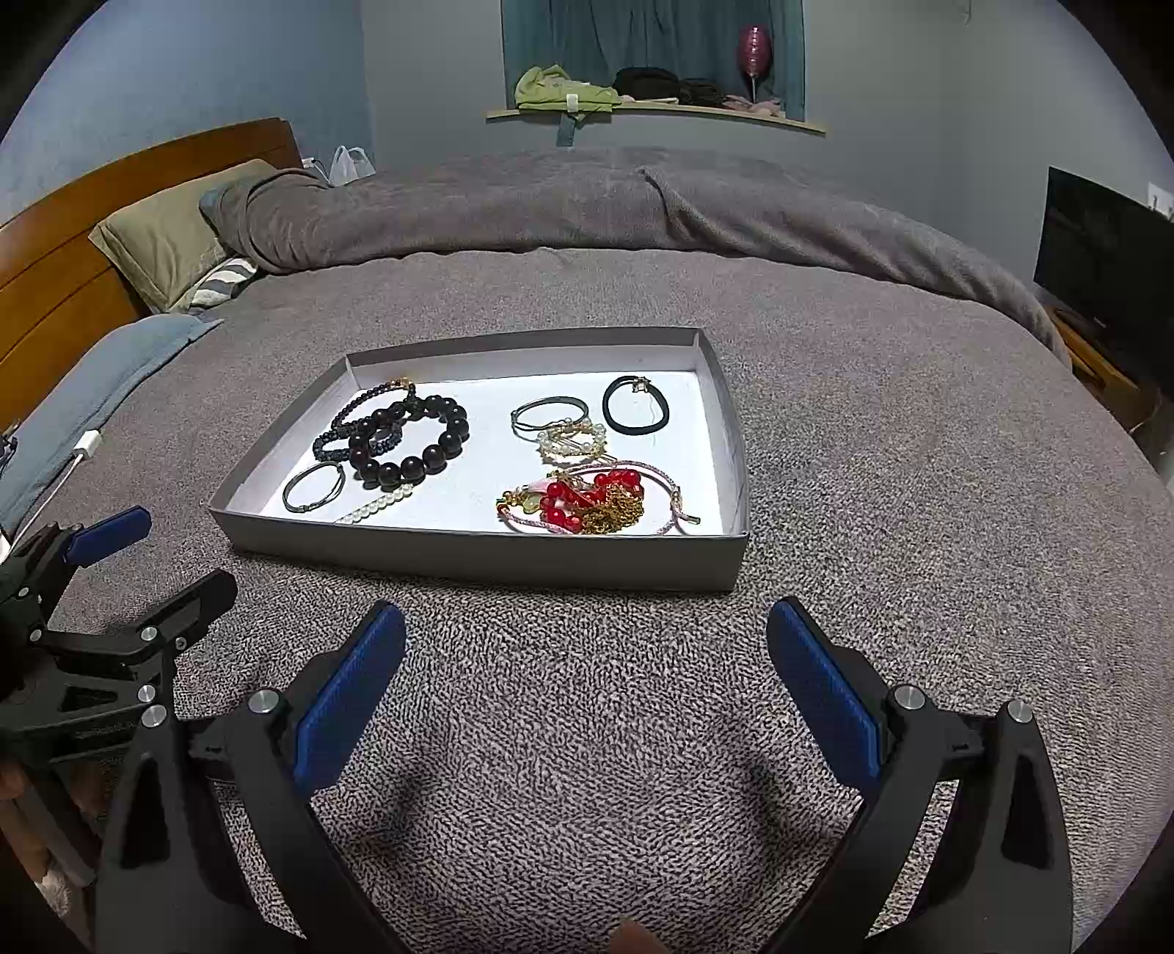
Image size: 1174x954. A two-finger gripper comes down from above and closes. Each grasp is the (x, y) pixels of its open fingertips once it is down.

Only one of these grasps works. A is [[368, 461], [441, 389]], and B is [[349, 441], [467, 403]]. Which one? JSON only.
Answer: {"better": "B", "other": "finger_hits_object"}

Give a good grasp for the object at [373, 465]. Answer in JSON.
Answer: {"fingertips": [[346, 455], [474, 427]]}

